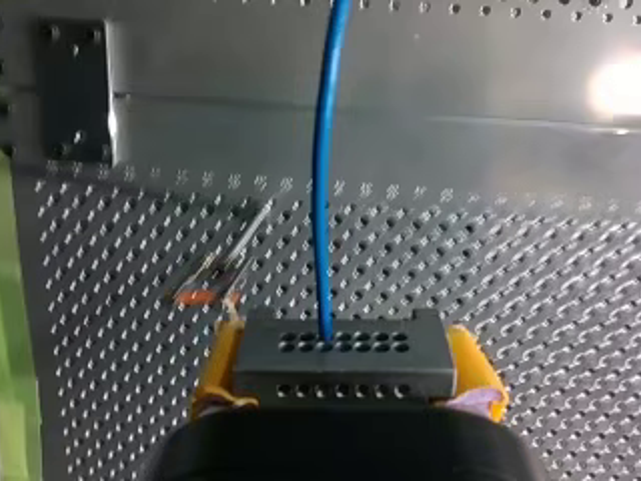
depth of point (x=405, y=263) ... 18.3 inches
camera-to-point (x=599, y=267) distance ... 17.8 inches
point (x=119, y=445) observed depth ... 21.4 inches
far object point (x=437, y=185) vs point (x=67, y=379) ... point (x=67, y=379)
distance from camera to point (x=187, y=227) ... 18.6 inches
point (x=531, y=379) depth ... 19.1 inches
